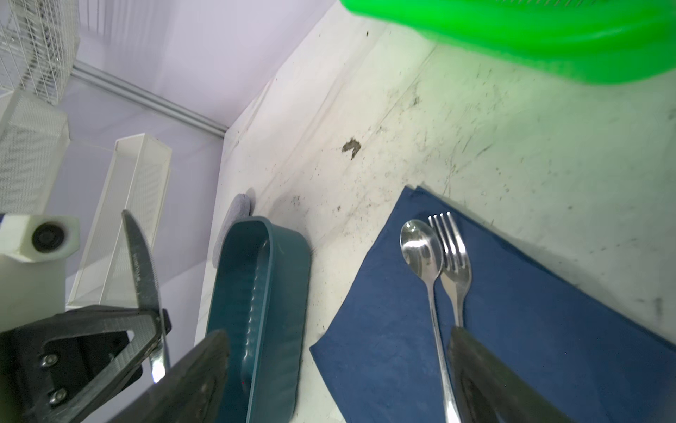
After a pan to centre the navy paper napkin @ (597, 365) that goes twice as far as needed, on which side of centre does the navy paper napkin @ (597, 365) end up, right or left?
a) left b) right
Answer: a
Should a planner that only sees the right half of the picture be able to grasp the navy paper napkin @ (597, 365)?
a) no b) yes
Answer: b
